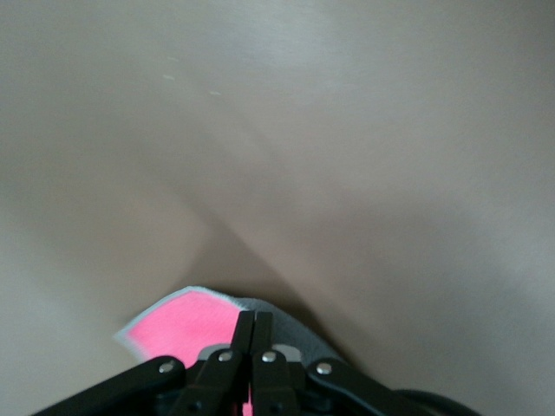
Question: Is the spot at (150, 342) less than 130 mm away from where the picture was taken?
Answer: no

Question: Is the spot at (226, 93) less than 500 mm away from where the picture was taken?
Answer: yes

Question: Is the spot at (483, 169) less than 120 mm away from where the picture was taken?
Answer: no

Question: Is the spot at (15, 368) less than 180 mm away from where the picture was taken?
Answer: no

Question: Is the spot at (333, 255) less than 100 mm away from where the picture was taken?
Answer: no

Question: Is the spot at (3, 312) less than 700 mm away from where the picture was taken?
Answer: yes

